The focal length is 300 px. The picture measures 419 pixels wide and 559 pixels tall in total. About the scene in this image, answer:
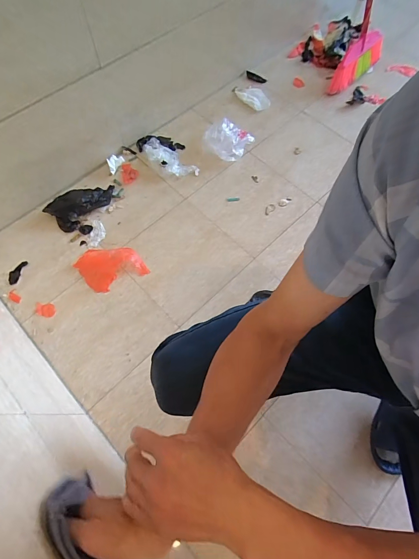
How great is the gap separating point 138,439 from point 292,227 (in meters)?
0.767

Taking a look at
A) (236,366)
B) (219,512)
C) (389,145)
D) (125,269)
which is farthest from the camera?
(125,269)

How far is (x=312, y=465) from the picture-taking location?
2.233 feet

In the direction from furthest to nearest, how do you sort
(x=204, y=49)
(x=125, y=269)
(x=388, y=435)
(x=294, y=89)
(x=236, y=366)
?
1. (x=294, y=89)
2. (x=204, y=49)
3. (x=125, y=269)
4. (x=388, y=435)
5. (x=236, y=366)

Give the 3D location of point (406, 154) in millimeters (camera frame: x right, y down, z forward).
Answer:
(127, -80, 195)

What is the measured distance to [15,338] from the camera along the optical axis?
0.709 m

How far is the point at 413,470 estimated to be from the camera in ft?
1.483

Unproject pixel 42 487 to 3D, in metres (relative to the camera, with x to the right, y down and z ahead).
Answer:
(-0.207, 0.258, 0.376)

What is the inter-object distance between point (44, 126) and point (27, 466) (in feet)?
2.542

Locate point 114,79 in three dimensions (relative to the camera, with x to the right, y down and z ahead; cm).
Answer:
(-26.1, -54.7, 83.1)

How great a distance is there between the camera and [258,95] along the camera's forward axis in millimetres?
1127

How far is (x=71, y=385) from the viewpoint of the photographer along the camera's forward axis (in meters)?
0.740

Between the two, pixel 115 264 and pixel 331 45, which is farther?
pixel 331 45

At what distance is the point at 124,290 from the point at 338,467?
2.204 feet

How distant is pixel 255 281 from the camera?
857 millimetres

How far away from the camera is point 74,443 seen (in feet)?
1.786

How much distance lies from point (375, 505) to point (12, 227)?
1177 mm

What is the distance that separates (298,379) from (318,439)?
1.077ft

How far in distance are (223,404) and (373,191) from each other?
0.875 feet

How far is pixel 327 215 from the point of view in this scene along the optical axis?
0.274 metres

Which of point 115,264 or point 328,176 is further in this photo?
point 328,176

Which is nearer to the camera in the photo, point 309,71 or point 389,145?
point 389,145

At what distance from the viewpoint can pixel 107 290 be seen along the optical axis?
841 millimetres
